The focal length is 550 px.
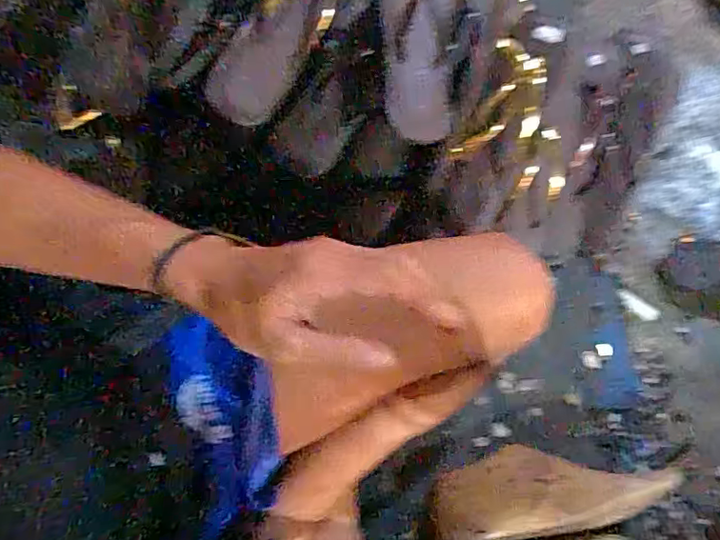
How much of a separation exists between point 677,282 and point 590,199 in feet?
0.493

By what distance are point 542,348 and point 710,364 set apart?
0.202m

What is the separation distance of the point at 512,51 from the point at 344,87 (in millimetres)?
175

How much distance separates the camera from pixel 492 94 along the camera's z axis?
54.1cm

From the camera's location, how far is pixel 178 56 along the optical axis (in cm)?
58.4

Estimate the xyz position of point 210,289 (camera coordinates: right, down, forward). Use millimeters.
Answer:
(-85, 11, 331)

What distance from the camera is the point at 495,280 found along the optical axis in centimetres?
42.9

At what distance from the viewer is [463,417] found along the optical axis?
602 millimetres

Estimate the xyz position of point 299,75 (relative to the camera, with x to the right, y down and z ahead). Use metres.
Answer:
(-0.060, -0.200, 0.572)

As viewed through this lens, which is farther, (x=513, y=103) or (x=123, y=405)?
(x=513, y=103)

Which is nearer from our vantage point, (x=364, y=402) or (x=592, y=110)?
(x=364, y=402)

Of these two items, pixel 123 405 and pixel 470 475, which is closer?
pixel 123 405

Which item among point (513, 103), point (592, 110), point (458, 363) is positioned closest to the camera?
point (458, 363)

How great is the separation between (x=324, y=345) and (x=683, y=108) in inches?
26.21

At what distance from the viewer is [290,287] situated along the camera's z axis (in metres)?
0.312

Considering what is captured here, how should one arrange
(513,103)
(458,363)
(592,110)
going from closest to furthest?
(458,363) < (513,103) < (592,110)

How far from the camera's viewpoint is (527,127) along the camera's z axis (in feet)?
1.814

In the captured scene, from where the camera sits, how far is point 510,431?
59.2 centimetres

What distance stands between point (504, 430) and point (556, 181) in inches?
11.15

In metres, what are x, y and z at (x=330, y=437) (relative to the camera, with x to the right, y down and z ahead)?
(-0.023, 0.147, 0.494)

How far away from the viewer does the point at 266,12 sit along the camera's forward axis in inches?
22.04

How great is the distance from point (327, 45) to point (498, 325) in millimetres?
330

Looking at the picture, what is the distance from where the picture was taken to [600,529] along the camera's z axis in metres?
0.546
